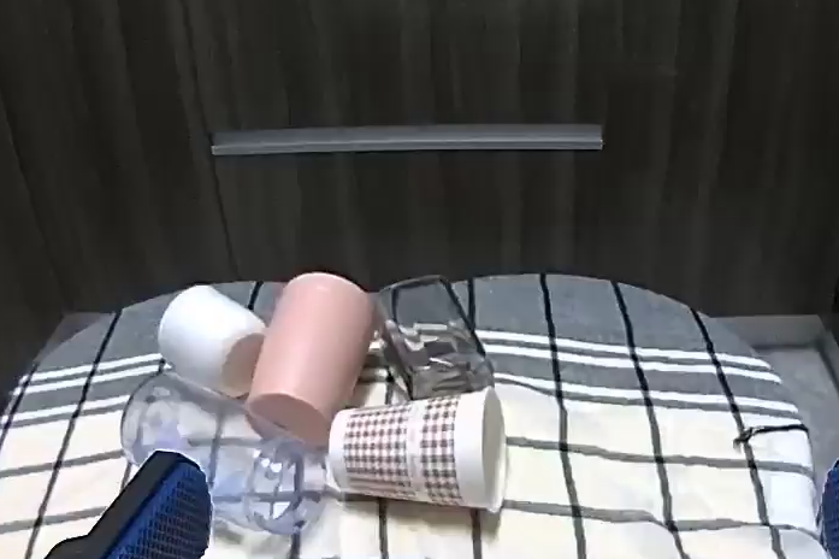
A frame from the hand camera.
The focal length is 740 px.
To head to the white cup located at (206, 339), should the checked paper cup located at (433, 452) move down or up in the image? up
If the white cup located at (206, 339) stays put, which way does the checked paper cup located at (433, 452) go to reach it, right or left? left
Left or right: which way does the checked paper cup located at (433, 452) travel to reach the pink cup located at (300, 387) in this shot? left
